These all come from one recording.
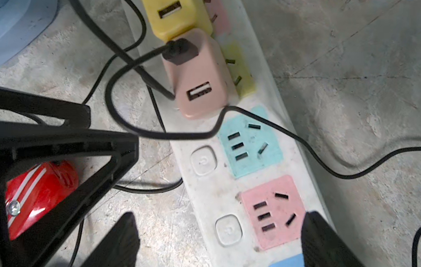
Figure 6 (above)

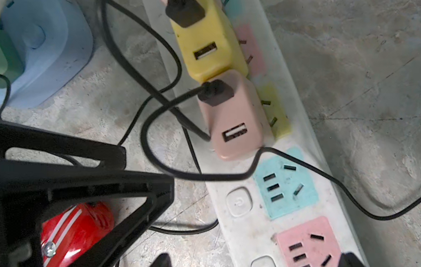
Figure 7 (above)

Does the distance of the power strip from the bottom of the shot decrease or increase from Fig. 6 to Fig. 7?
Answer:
Decrease
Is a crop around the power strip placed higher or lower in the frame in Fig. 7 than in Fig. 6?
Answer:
Lower
